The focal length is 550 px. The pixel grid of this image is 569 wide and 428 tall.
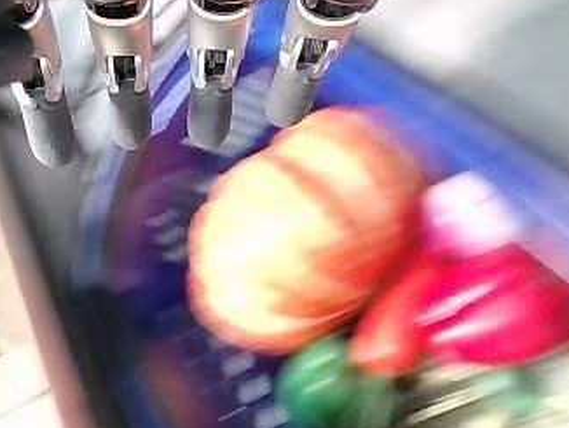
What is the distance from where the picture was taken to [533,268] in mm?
453

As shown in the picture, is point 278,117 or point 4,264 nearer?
point 278,117

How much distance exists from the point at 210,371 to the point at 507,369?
242 millimetres

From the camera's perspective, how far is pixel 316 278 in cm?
45.4

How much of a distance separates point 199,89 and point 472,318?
0.343 m

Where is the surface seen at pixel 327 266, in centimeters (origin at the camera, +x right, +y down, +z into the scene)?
(3.2, 4.2, 45.2)

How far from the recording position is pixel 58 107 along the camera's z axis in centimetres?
14.4

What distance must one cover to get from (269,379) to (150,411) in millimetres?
145

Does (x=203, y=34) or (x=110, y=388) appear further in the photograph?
(x=110, y=388)

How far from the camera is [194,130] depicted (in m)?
0.182

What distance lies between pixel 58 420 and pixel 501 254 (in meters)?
0.356

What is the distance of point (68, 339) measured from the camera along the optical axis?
0.434 metres

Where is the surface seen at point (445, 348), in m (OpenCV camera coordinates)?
(0.119, 0.103, 0.451)

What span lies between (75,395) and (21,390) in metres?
0.042

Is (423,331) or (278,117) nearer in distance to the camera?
(278,117)

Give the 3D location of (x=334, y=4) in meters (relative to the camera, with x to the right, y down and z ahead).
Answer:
(0.009, -0.043, 0.125)

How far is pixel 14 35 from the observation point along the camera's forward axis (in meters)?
0.063

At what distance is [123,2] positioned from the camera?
0.397ft

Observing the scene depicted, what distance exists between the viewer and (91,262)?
0.485 metres

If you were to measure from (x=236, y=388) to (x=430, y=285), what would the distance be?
0.618ft

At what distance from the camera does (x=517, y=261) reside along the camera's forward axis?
1.507ft
